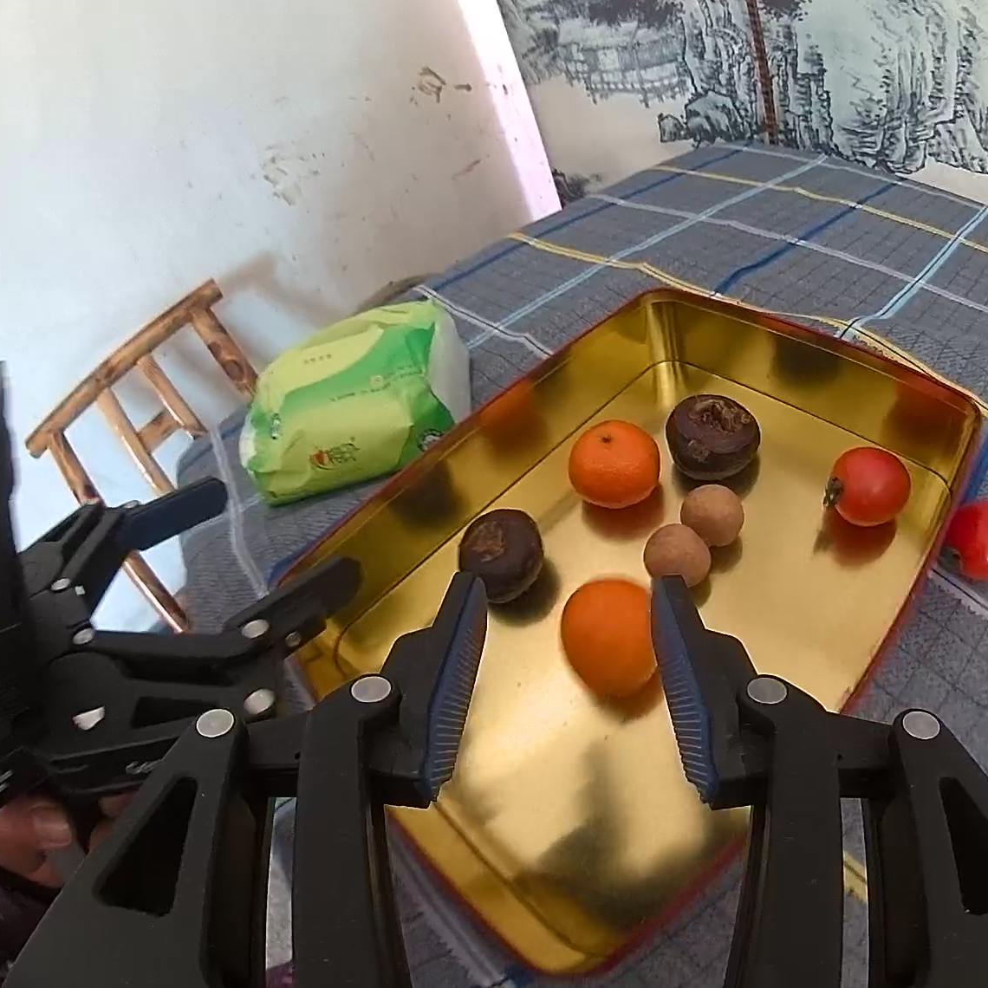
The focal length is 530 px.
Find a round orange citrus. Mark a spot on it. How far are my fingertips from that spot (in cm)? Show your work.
Where the fingertips would meet: pixel (569, 595), depth ≈ 12.9 cm
Round orange citrus: pixel (613, 465), depth ≈ 21.7 cm
Forward = object depth − fingertip depth = 21.7 − 12.9 = 8.8 cm
Right of the fingertips ≈ 1.9 cm
Down from the fingertips ≈ -2.9 cm
Straight-line distance = √(forward² + right² + down²) = √(8.8² + 1.9² + (-2.9)²) = 9.5 cm
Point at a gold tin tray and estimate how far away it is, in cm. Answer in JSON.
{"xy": [569, 829], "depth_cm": 14.4}
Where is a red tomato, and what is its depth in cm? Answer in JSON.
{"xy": [867, 484], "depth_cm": 17.9}
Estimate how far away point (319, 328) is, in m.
0.916
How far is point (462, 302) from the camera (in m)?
0.416
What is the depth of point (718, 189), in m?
0.484
